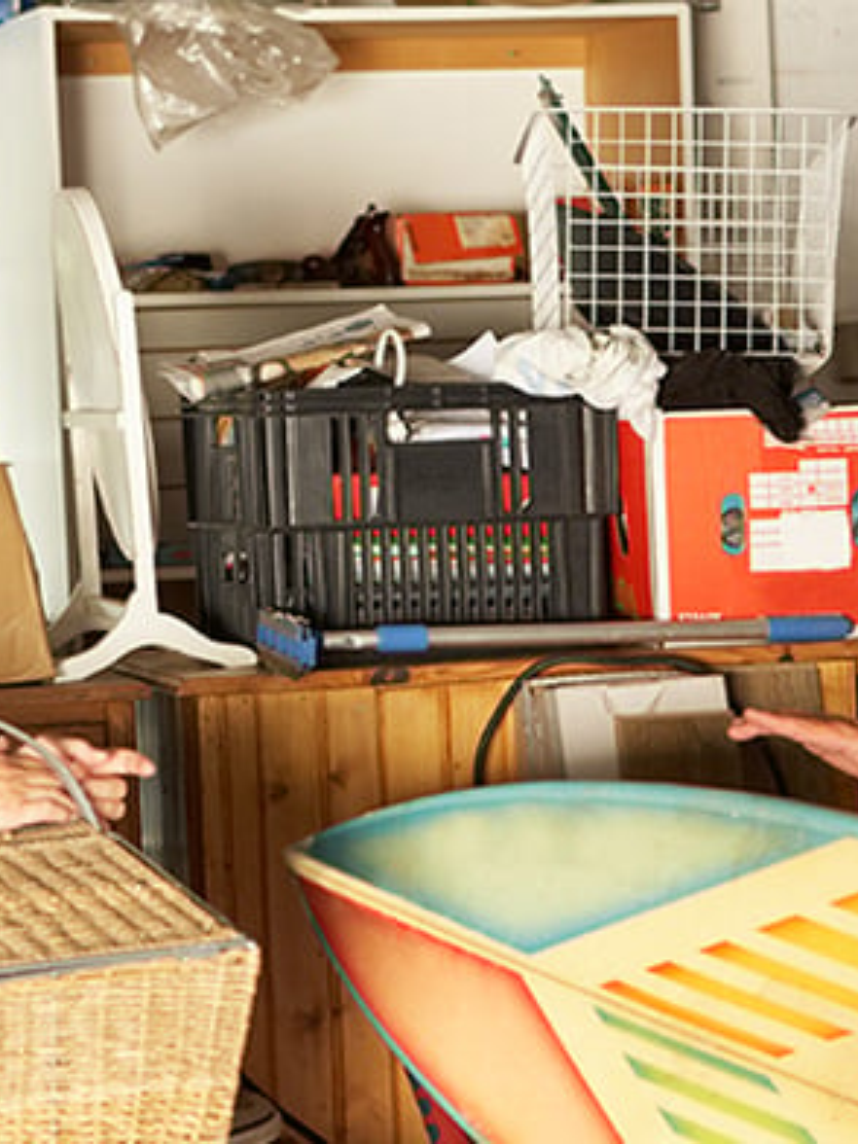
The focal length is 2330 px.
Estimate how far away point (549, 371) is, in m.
3.152
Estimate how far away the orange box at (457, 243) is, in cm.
418.0
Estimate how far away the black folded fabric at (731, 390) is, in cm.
319.7
